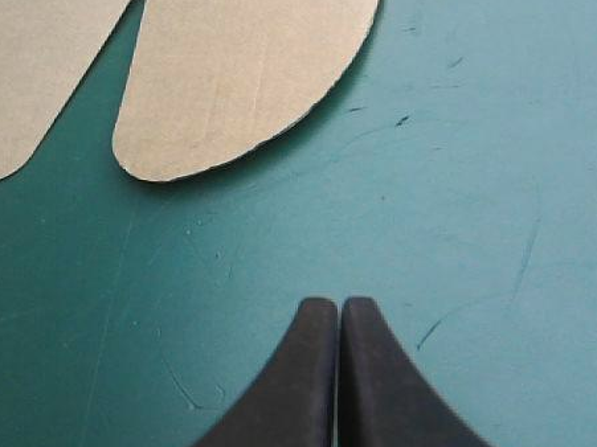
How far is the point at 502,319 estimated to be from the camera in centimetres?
21.1

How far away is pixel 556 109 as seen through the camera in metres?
0.227

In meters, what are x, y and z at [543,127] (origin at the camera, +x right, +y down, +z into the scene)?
(0.086, -0.034, 0.226)

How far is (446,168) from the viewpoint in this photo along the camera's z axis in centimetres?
22.5

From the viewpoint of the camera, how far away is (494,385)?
0.676 ft

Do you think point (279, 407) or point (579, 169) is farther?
point (579, 169)

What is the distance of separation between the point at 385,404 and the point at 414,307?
134mm

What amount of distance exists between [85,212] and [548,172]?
0.531 feet

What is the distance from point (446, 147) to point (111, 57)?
0.435ft

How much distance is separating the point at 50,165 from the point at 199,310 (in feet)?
0.256

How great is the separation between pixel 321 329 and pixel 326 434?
2.6 centimetres

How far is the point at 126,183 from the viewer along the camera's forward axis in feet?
0.779

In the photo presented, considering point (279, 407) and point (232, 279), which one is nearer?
point (279, 407)

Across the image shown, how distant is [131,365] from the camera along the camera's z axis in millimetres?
218

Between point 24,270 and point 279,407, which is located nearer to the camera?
point 279,407

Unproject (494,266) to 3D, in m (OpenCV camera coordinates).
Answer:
(0.065, 0.014, 0.216)

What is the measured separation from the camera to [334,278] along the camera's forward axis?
221 millimetres

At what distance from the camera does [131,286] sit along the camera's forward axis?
0.740 feet

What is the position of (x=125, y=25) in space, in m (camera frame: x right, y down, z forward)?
(-0.068, -0.078, 0.258)

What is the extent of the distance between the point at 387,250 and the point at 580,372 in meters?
0.070

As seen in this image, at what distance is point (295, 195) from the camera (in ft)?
0.754
